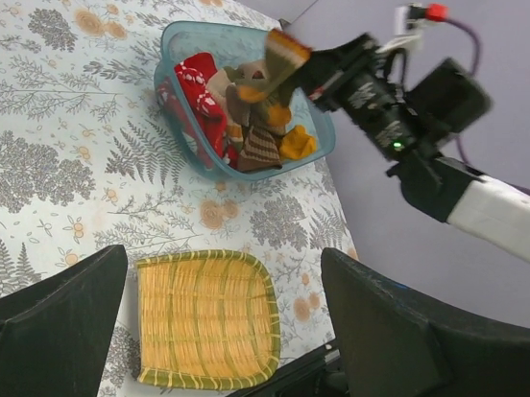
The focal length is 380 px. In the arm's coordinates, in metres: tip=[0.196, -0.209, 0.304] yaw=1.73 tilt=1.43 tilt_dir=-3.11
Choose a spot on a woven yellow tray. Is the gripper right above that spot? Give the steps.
Woven yellow tray: pixel (208, 310)
Where the gripper would land: (11, 341)
Error right in the image ≈ 0.215 m
Error up in the image ≈ 0.063 m
Image right, in the arm's axes = (cos(yaw), sin(yaw)) = (cos(1.73), sin(1.73)) = (-0.159, 0.987)
Image up, in the arm's axes = (-sin(yaw), cos(yaw)) = (-0.987, -0.159)
Move = error right × image right + error up × image up = 0.215 × (-0.159, 0.987) + 0.063 × (-0.987, -0.159) = (-0.096, 0.202) m
New position = tip + move = (0.196, -0.209) + (-0.096, 0.202) = (0.100, -0.007) m
Length of the move = √((-0.096)² + 0.202²) = 0.224 m
Lined up (within 0.02 m)? 0.224 ≥ 0.02, so no
